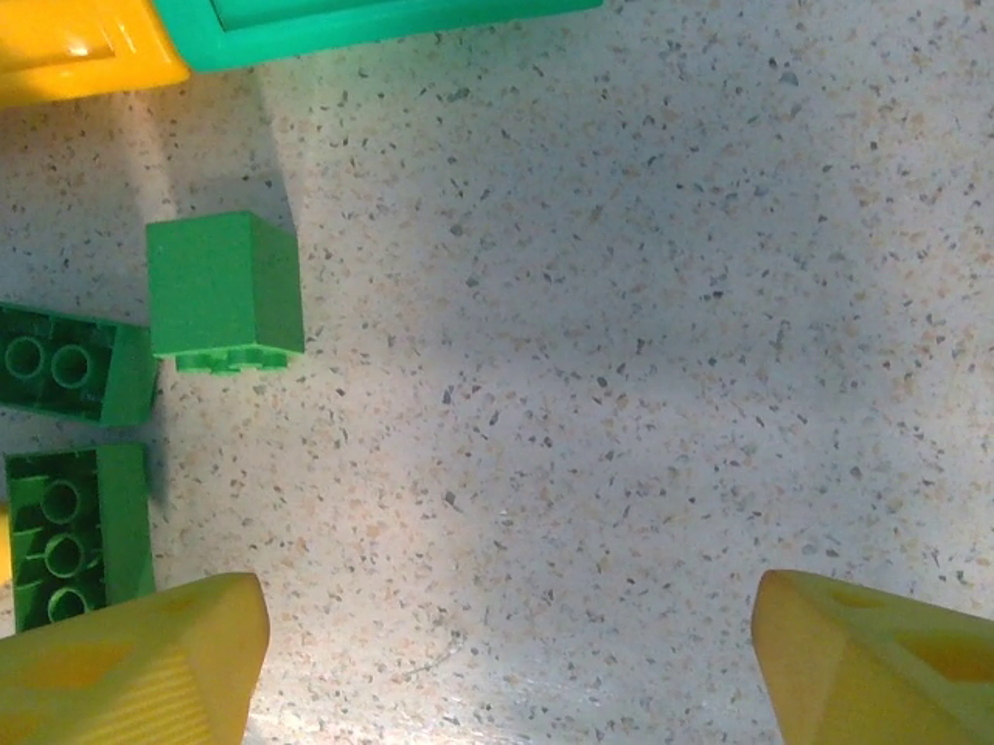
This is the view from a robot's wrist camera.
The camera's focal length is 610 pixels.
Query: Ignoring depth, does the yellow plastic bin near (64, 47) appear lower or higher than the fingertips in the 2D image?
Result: higher
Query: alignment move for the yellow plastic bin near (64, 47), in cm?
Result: 12.4 cm to the left, 8.1 cm up
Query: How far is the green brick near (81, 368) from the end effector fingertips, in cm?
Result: 16.5 cm
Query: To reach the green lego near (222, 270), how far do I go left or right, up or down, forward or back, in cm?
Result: 7.8 cm to the left, 2.5 cm up, 9.5 cm forward
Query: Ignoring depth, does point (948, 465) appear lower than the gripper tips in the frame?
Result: no
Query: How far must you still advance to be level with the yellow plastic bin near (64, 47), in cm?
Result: 12.5 cm
